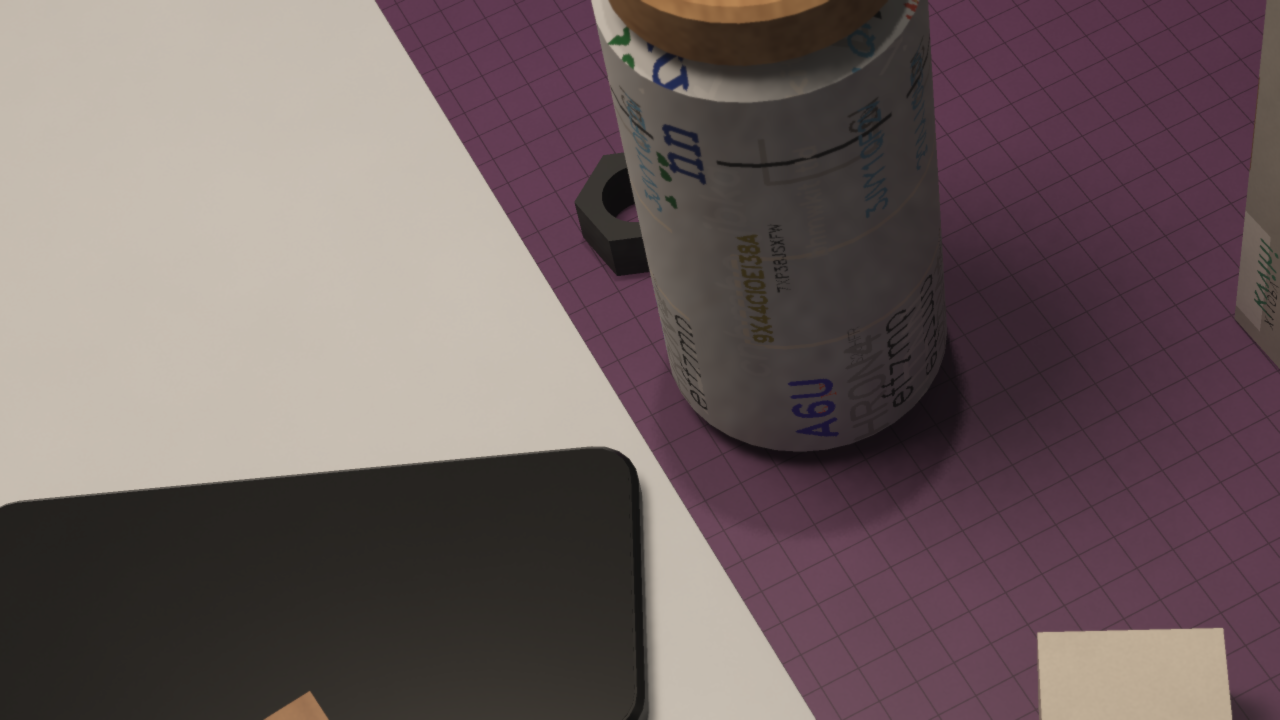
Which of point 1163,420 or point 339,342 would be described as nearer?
point 1163,420

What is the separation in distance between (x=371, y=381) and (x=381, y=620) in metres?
0.069

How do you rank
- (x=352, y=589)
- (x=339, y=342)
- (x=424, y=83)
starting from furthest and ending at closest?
1. (x=424, y=83)
2. (x=339, y=342)
3. (x=352, y=589)

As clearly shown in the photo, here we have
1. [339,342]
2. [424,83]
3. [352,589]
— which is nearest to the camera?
[352,589]

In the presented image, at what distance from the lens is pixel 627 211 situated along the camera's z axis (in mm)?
590

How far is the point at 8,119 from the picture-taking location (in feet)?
2.085

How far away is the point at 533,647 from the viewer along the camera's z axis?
1.697ft

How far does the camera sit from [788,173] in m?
0.461

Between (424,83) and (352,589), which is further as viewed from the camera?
(424,83)

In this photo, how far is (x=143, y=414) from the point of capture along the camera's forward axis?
576mm

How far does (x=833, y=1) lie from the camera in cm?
43.3

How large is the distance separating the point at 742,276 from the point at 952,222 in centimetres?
10.2

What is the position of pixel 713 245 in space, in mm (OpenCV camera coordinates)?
(14, -22, 484)

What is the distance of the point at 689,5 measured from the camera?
17.07 inches

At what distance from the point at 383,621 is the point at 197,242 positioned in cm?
12.6

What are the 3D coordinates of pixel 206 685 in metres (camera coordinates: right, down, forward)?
(-0.091, 0.068, 0.522)

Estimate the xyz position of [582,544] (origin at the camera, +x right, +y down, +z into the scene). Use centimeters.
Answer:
(-1.2, 3.9, 53.0)

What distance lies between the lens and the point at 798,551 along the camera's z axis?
53.0 cm

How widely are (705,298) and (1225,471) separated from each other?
119 mm

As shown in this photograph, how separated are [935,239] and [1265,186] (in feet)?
0.219

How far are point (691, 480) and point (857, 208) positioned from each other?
0.305 ft

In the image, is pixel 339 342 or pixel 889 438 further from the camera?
pixel 339 342

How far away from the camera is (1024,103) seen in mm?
593
